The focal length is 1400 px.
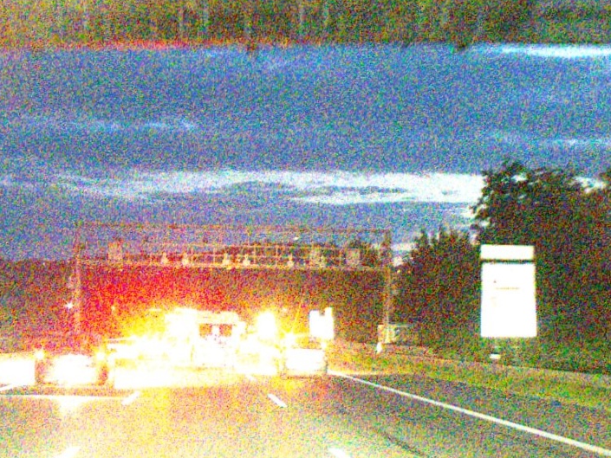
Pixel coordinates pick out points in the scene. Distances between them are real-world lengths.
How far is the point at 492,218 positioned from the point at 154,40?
2062 inches

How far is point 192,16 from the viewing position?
22.8 meters

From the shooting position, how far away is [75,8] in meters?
22.5

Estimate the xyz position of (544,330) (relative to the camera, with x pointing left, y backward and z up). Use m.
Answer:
(-10.06, -59.55, -4.11)

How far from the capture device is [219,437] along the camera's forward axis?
20.3m

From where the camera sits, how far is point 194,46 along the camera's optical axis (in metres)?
22.9

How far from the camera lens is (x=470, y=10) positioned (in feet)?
75.9

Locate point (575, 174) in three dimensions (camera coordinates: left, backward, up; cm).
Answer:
(-1344, -7089, 256)

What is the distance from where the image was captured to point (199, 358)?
184 feet

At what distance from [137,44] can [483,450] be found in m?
8.50

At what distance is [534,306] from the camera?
59705 mm

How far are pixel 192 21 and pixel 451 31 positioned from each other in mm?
4178

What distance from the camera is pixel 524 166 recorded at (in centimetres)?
7226

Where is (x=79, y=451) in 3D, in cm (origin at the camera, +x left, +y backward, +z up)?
(288, -1755, -270)

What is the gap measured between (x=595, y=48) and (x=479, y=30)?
78.9 inches

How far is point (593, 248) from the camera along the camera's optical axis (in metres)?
53.0
